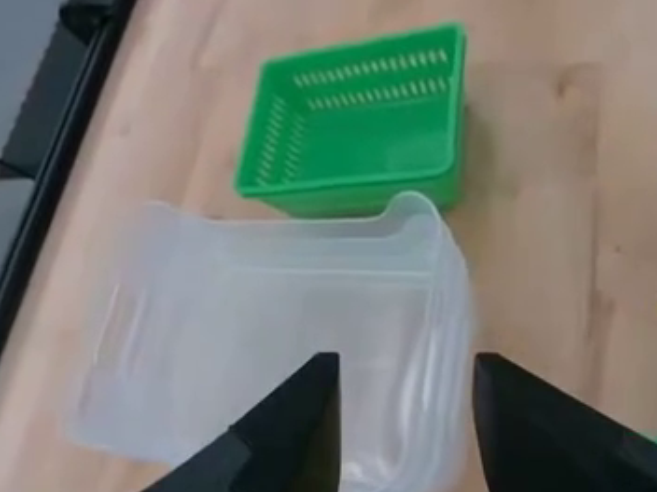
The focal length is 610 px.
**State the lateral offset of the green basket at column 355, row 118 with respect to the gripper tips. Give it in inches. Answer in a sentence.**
Measured sideways from the fingers, the position of the green basket at column 355, row 118 is 0.4 in to the left.

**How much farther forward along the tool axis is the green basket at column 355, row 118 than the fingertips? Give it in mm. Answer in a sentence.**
The axial distance from the jaws to the green basket at column 355, row 118 is 386 mm.

